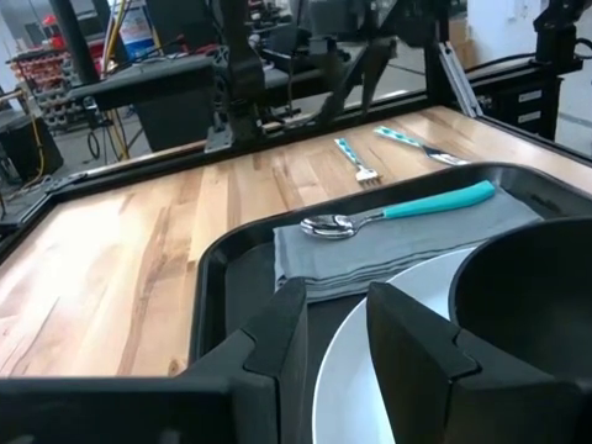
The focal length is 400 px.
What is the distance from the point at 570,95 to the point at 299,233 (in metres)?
2.849

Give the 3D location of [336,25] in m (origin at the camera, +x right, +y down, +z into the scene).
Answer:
(0.045, -0.221, 0.448)

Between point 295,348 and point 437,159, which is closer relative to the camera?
point 295,348

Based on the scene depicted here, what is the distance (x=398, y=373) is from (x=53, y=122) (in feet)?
13.683

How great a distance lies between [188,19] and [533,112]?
0.962m

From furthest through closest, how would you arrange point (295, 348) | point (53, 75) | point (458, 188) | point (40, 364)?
point (53, 75)
point (458, 188)
point (40, 364)
point (295, 348)

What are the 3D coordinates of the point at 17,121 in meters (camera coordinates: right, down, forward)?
(-2.343, -0.846, 3.368)

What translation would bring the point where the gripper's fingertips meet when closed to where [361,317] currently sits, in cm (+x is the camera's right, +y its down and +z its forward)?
(3.3, 4.4, 15.7)

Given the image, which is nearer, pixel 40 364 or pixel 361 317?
pixel 361 317

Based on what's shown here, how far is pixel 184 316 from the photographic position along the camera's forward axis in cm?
35.6

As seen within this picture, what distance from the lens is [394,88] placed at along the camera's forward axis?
765 mm

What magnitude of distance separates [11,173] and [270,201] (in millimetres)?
3675

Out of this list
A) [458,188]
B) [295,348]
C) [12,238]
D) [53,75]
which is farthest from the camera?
[53,75]

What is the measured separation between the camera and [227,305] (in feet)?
1.154

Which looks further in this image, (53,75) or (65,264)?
(53,75)

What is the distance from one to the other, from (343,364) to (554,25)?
715mm

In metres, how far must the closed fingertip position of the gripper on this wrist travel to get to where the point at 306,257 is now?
0.264

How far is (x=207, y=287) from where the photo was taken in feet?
1.145

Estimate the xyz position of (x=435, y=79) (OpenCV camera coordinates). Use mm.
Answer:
(246, -250, 697)

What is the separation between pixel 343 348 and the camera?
9.84 inches

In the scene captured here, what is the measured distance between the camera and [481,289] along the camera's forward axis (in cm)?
19.9

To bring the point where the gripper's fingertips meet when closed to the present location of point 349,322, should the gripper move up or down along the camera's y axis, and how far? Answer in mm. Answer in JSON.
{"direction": "down", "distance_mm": 46}

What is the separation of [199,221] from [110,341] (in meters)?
0.198

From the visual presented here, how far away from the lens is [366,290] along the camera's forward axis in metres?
0.325

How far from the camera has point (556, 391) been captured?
0.038 m

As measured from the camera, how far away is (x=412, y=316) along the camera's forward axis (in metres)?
0.080

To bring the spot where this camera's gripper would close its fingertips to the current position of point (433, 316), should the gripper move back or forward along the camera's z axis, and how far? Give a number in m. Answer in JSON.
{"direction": "back", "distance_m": 0.029}
